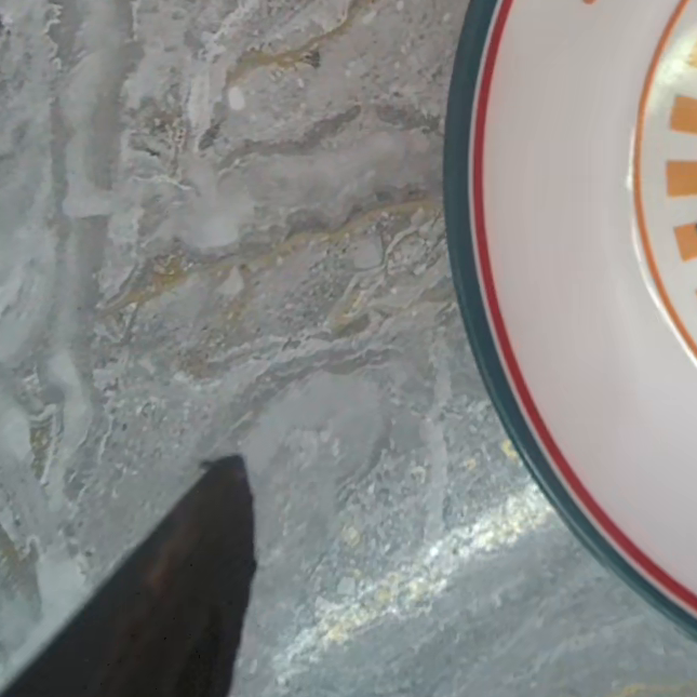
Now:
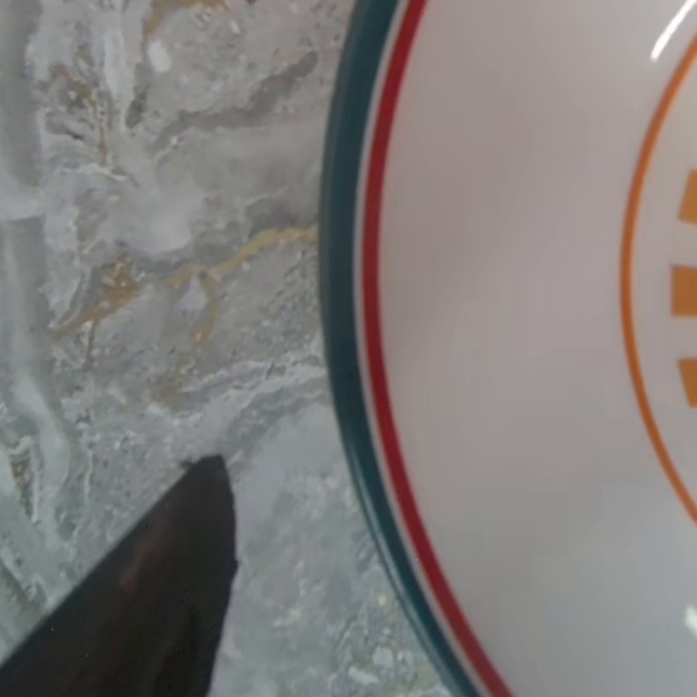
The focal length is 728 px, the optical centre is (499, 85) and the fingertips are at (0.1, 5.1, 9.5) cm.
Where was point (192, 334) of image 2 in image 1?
[225, 313]
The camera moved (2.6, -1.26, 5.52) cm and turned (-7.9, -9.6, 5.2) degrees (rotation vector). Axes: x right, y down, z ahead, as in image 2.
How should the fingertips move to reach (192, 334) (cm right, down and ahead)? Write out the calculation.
Same point in image 1: (225, 313)
Lens distortion: small
Corrected for the turn = (225, 313) rotated by (7.9, 9.6, -5.2) degrees = (379, 216)
Shift in x = 379 - 192 = 187 px
Pixels from centre = 379 - 499 = -120 px
Depth = (focal length * move right - pixels from centre * move ahead) / shift = (728 * 2.6 - (-120) * 5.52) / 187 = (1892.8 - (-662.4)) / 187 = 2555.2 / 187 = 13.7 cm
Right of the camera: about -5.7 cm
Down from the camera: about 4.3 cm
From the fingertips = (right, down, depth) - fingertips = (-5.7, 4.3, 13.7) - (0.1, 5.1, 9.5) = (-5.8, -0.8, 4.2) cm
Would closing now pinch that exact spot? no
